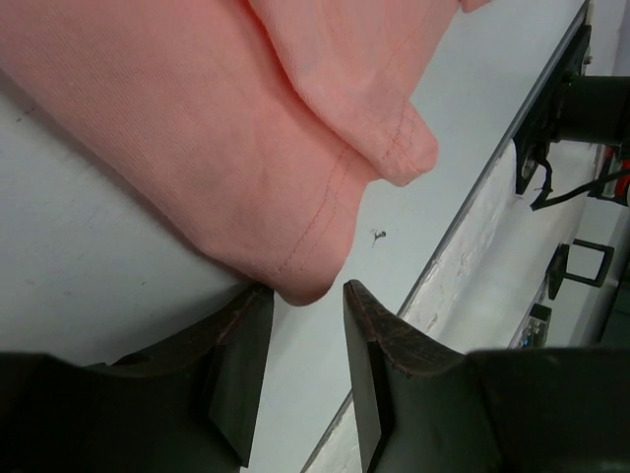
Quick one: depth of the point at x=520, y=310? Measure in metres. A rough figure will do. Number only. 0.65
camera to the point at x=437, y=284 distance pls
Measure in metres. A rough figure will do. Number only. 0.29
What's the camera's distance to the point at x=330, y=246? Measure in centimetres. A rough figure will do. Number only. 14
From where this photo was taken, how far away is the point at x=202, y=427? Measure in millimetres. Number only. 73
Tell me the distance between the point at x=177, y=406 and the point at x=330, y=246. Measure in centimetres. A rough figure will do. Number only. 9
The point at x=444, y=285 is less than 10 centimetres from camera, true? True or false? False
